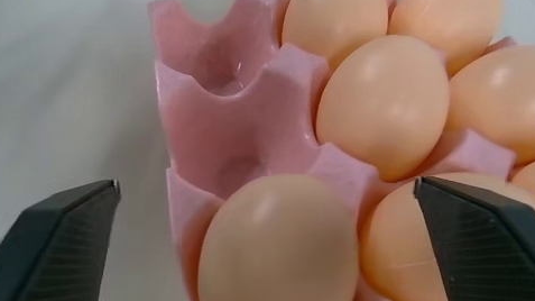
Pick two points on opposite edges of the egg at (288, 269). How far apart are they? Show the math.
Physical span ≈ 3.6 cm
Opposite edges: (199, 269), (358, 269)
Span in pixels = 358 - 199 = 159 px
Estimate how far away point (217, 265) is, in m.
0.095
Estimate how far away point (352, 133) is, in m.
0.123
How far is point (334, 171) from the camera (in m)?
0.123
